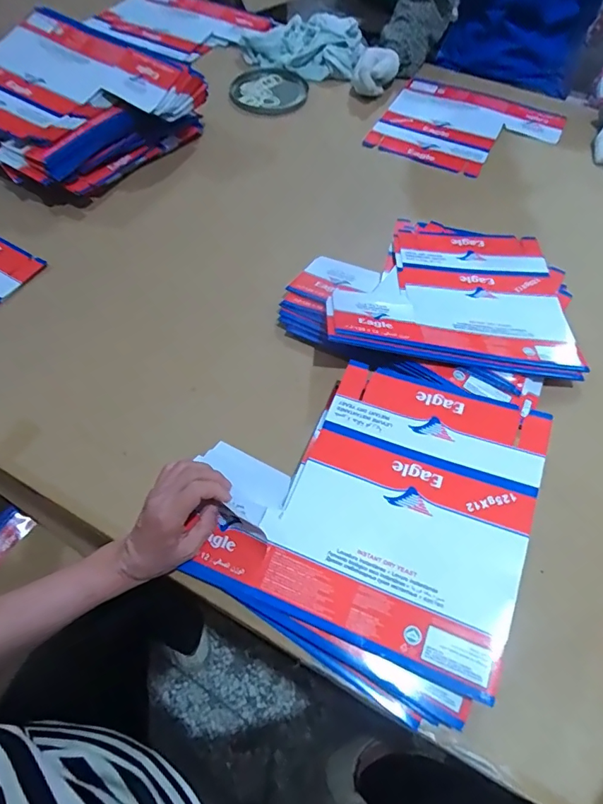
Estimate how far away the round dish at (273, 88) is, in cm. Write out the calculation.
Opposite edges: (228, 91), (308, 91)
Physical size ≈ 17.5 cm
Size in the image = 308 - 228 = 80 px
Focal length ≈ 460 px
Distance = focal length · physical size / size in the image = 460 · 17.5 / 80 = 100.6 cm
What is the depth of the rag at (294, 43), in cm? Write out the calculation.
Opposite edges: (239, 47), (364, 47)
Physical size ≈ 28.4 cm
Size in the image = 364 - 239 = 125 px
Distance = focal length · physical size / size in the image = 460 · 28.4 / 125 = 104.5 cm
